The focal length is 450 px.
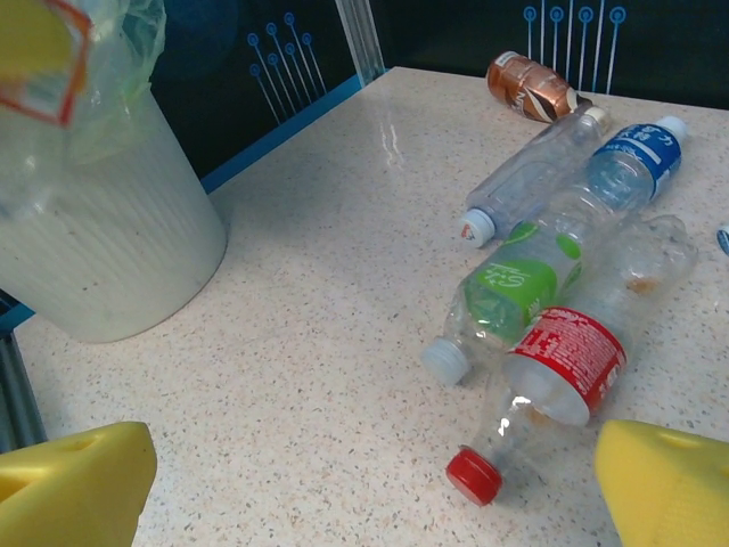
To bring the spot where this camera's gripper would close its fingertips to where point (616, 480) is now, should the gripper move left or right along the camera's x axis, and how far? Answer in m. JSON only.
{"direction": "right", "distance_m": 0.048}

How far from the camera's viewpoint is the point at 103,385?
438 mm

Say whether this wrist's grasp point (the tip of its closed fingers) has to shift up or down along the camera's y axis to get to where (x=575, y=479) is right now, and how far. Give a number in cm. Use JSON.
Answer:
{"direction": "down", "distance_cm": 8.9}

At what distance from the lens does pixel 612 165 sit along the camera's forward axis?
0.373 metres

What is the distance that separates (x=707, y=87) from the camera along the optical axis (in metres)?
0.477

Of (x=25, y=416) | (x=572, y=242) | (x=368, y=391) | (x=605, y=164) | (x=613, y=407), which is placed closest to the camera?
(x=613, y=407)

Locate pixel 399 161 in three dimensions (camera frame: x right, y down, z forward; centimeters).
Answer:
(4.2, -14.9, 57.0)

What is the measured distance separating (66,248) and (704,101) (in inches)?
26.17

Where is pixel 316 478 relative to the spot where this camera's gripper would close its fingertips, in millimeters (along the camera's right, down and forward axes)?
(-37, 108, 224)

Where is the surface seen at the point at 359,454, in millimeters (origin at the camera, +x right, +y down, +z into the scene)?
(-5, 127, 321)

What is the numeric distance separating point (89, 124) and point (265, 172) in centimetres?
31.2

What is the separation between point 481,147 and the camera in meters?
0.542

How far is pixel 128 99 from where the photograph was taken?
0.364m

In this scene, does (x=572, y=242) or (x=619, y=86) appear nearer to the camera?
(x=572, y=242)

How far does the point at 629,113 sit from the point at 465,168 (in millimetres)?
197

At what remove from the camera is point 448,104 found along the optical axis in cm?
63.9

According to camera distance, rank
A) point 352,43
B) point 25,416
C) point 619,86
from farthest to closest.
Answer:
point 352,43, point 619,86, point 25,416

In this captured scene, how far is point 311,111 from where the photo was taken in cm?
77.4

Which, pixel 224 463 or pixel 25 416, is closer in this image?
pixel 224 463

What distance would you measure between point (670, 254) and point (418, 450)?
251 mm

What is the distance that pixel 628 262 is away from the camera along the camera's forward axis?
361 mm

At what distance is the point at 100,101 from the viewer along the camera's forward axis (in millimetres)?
344

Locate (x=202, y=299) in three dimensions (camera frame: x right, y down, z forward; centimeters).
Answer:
(-18.0, 2.3, 48.9)

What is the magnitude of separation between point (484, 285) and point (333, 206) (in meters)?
0.269

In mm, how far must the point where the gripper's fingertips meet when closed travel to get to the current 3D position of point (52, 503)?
55

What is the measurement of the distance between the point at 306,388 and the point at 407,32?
24.58 inches

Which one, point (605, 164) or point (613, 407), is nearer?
point (613, 407)
